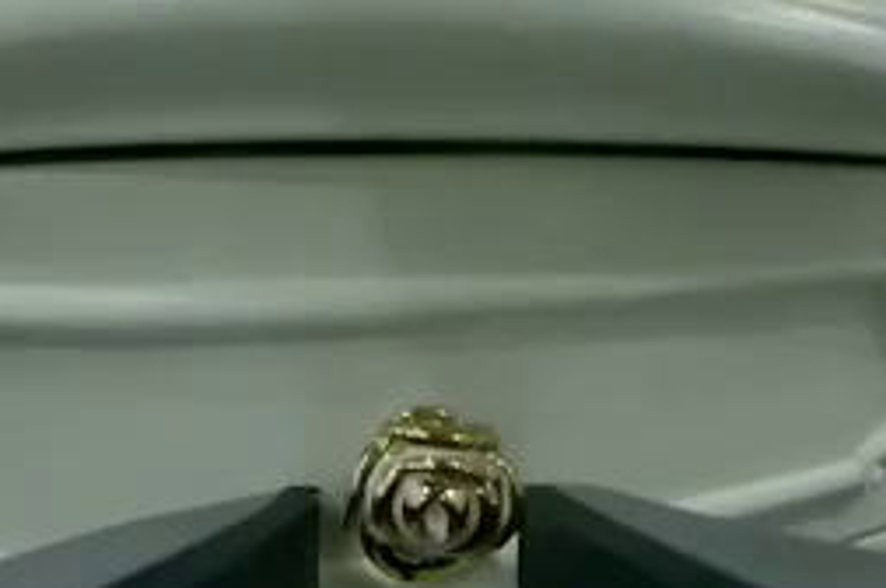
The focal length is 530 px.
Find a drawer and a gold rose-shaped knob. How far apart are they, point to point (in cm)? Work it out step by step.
Drawer: pixel (47, 355), depth ≈ 9.9 cm
Gold rose-shaped knob: pixel (435, 498), depth ≈ 9.5 cm
Gap across the image ≈ 8.7 cm
Depth gap = 9.9 - 9.5 = 0.4 cm
Total distance = √(gap across the image² + depth gap²) = √(8.7² + 0.4²) = 8.7 cm
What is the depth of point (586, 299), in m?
0.107
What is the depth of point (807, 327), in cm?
11.3
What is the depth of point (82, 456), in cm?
10.2
